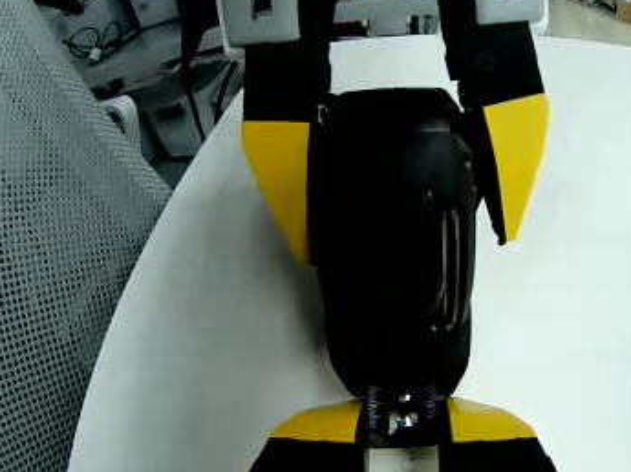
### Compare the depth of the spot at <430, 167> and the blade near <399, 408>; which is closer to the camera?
That's the spot at <430, 167>.

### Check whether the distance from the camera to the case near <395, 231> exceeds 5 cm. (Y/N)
Y

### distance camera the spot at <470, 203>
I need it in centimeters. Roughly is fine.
Close to 9 cm.

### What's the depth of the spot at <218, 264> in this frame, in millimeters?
Estimated at 196 mm.

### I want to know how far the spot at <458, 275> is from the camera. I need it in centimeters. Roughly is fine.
9 cm.

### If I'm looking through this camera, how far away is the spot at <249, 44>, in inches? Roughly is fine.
It's about 4 in away.

